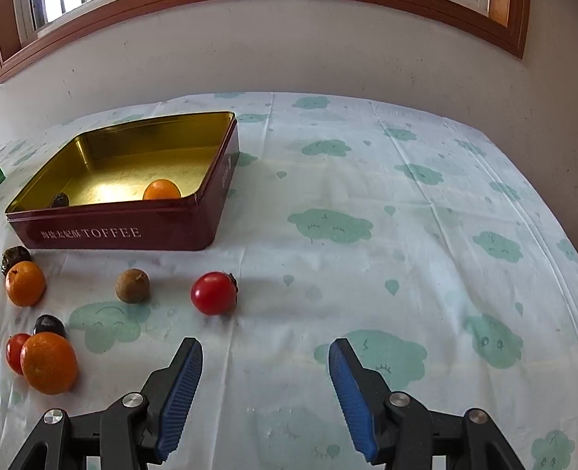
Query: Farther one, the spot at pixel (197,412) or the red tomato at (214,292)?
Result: The red tomato at (214,292).
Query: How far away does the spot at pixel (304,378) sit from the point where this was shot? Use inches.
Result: Close to 5.9 in.
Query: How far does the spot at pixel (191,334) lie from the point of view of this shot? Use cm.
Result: That's 16.7 cm.
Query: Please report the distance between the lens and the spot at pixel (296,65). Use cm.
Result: Estimated at 57.1 cm.
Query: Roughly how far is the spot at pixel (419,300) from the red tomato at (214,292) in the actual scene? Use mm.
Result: Straight line: 146 mm.
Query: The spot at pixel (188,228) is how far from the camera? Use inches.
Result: Approximately 8.0 in.
